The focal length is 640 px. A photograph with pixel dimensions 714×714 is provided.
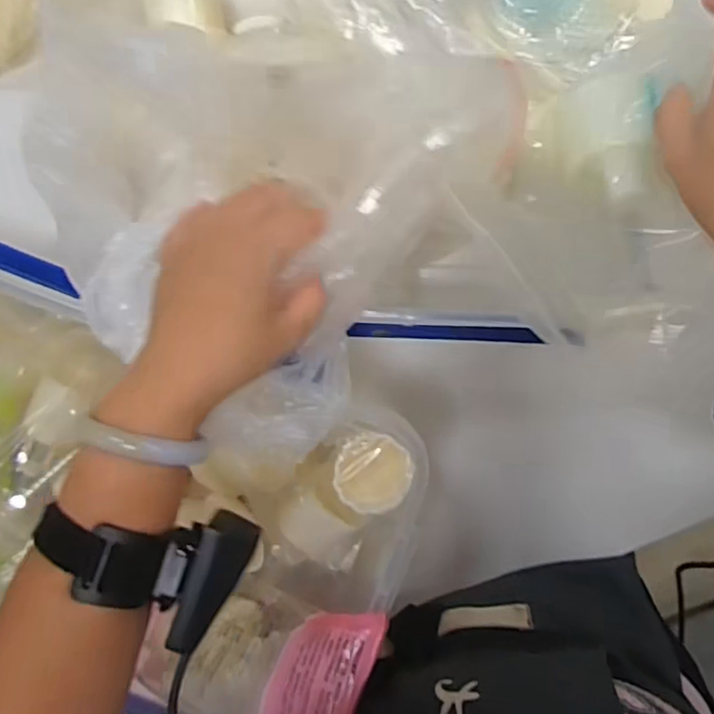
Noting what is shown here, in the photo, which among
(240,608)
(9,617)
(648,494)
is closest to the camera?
(9,617)

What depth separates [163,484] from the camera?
33.1 cm

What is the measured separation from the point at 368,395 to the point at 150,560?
274mm

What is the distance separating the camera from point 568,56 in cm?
42.9

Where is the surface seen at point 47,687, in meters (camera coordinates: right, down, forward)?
(-0.141, 0.151, 0.300)

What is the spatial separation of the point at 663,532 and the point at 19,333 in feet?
1.78

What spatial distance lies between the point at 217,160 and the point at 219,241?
0.273ft

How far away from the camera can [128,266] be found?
1.245 feet

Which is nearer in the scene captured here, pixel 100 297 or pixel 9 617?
pixel 9 617

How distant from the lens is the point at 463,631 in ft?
1.56

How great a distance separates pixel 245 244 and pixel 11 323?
0.24m

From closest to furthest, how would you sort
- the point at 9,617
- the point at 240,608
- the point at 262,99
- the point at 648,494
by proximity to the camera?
the point at 9,617, the point at 262,99, the point at 240,608, the point at 648,494

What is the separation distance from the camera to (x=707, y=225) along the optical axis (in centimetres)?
32.3

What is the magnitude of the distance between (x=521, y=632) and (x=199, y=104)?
419mm

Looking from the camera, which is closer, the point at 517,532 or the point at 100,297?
the point at 100,297

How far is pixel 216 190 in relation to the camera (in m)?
0.40

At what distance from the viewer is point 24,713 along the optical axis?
296 mm

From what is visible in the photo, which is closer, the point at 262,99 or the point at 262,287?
the point at 262,287

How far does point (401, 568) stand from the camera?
1.403 feet

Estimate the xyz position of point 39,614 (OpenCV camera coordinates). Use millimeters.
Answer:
(-147, 120, 306)

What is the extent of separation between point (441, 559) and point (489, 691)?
24.9cm

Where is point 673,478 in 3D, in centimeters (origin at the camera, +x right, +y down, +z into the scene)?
(27.7, 10.6, 53.9)

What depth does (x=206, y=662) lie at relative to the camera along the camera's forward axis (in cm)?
44.6
